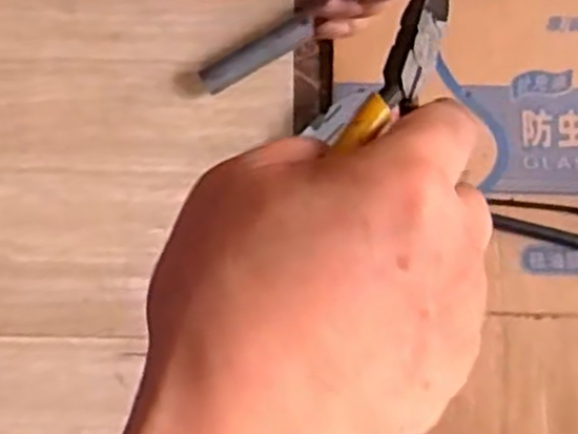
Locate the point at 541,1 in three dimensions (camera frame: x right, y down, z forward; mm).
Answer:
(229, -195, 723)

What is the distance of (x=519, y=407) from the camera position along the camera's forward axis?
671mm

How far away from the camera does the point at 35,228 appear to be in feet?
2.380

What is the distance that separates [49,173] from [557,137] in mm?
450

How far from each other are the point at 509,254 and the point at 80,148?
15.27 inches

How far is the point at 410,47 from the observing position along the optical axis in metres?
0.242

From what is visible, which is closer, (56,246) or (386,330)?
(386,330)

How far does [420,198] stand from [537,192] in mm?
524

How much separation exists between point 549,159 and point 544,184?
0.023 m

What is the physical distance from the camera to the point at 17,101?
733 millimetres

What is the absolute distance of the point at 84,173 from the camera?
737 millimetres

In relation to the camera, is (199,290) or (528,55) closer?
(199,290)

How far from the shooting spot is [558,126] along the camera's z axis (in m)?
0.707

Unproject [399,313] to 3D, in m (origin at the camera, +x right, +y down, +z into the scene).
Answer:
(0.028, 0.024, 0.208)

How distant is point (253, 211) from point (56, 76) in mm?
583

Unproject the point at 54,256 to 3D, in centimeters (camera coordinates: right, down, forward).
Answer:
(-20.7, 3.4, 72.8)

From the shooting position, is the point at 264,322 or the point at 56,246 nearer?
the point at 264,322

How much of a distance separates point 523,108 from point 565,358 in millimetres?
212

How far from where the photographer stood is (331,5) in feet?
0.862

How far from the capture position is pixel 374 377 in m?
0.211

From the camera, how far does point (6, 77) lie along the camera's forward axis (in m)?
0.733
